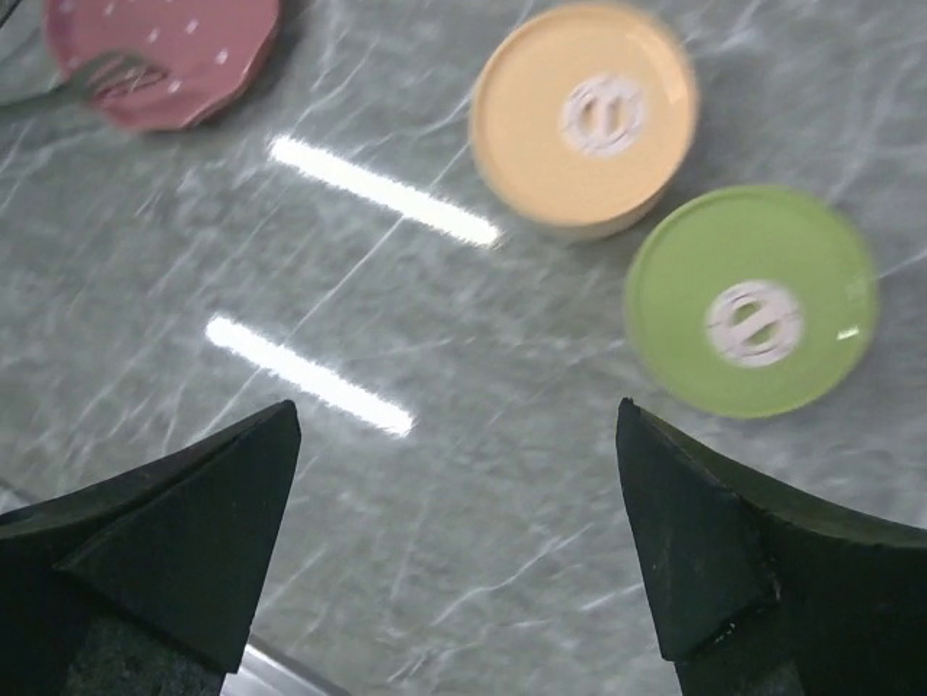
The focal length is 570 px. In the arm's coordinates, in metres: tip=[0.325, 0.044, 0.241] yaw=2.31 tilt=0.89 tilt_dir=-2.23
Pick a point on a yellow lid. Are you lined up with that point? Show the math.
Yellow lid: pixel (584, 115)
Where the gripper would land if lowered vertically: (543, 371)
Gap right in the image ≈ 0.028 m
Gap up in the image ≈ 0.139 m
Image right, in the arm's axes = (cos(yaw), sin(yaw)) = (cos(2.31), sin(2.31)) = (-0.674, 0.739)
Image up, in the arm's axes = (-sin(yaw), cos(yaw)) = (-0.739, -0.674)
Move = gap right × image right + gap up × image up = 0.028 × (-0.674, 0.739) + 0.139 × (-0.739, -0.674) = (-0.122, -0.073) m
Goal = tip + move = (0.325, 0.044) + (-0.122, -0.073) = (0.203, -0.029) m
Distance to move = √((-0.122)² + (-0.073)²) = 0.142 m
Lined up (within 0.02 m)? 0.142 ≥ 0.02, so no
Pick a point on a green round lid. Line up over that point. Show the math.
Green round lid: pixel (751, 297)
Where the gripper would land if lowered vertically: (543, 371)
Gap right in the image ≈ 0.109 m
Gap up in the image ≈ 0.041 m
Image right, in the arm's axes = (cos(yaw), sin(yaw)) = (cos(2.31), sin(2.31)) = (-0.674, 0.739)
Image up, in the arm's axes = (-sin(yaw), cos(yaw)) = (-0.739, -0.674)
Move = gap right × image right + gap up × image up = 0.109 × (-0.674, 0.739) + 0.041 × (-0.739, -0.674) = (-0.104, 0.053) m
Goal = tip + move = (0.325, 0.044) + (-0.104, 0.053) = (0.221, 0.097) m
Distance to move = √((-0.104)² + 0.053²) = 0.117 m
Lined up before the move (within 0.02 m)? 0.117 ≥ 0.02, so no
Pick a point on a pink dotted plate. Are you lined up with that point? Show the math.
Pink dotted plate: pixel (210, 44)
Where the gripper would land if lowered vertically: (543, 371)
Gap right in the image ≈ -0.239 m
Gap up in the image ≈ 0.234 m
Image right, in the arm's axes = (cos(yaw), sin(yaw)) = (cos(2.31), sin(2.31)) = (-0.674, 0.739)
Image up, in the arm's axes = (-sin(yaw), cos(yaw)) = (-0.739, -0.674)
Move = gap right × image right + gap up × image up = -0.239 × (-0.674, 0.739) + 0.234 × (-0.739, -0.674) = (-0.012, -0.334) m
Goal = tip + move = (0.325, 0.044) + (-0.012, -0.334) = (0.313, -0.290) m
Distance to move = √((-0.012)² + (-0.334)²) = 0.334 m
Lined up (within 0.02 m)? 0.334 ≥ 0.02, so no
